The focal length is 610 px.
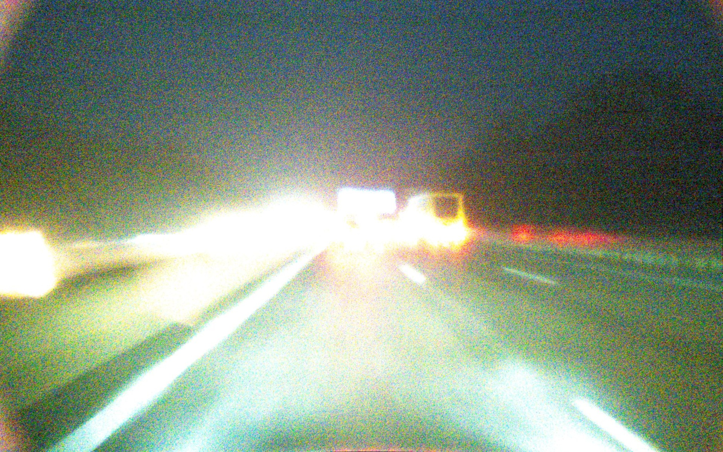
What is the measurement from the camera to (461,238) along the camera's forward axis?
157 feet

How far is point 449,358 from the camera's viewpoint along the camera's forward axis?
7008mm

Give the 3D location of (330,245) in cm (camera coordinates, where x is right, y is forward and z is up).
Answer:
(-174, 2865, -101)

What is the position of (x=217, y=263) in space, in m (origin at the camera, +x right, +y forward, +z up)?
(-3.25, 13.13, -0.84)

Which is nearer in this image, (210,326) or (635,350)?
(635,350)

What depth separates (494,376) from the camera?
6189 millimetres

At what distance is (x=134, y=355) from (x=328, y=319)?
11.5 ft

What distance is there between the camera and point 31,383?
17.0ft

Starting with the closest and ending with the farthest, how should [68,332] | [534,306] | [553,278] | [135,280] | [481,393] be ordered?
1. [481,393]
2. [68,332]
3. [135,280]
4. [534,306]
5. [553,278]

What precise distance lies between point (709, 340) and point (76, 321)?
8069 millimetres

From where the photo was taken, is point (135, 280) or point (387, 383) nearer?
point (387, 383)

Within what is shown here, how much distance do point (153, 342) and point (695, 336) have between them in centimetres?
748

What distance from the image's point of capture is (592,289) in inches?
601

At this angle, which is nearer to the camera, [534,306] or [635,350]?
[635,350]

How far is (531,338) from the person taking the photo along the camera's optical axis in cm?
824

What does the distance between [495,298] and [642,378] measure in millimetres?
6627

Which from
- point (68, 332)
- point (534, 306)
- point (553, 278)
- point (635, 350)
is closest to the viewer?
point (68, 332)

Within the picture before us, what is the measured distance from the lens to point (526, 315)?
34.2ft

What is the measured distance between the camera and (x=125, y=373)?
6266mm

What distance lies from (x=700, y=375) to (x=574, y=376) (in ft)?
4.37

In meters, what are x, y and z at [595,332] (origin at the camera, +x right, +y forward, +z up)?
(3.31, 8.81, -1.51)

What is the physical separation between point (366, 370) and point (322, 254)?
2245 centimetres

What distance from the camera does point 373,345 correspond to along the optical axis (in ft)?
25.7
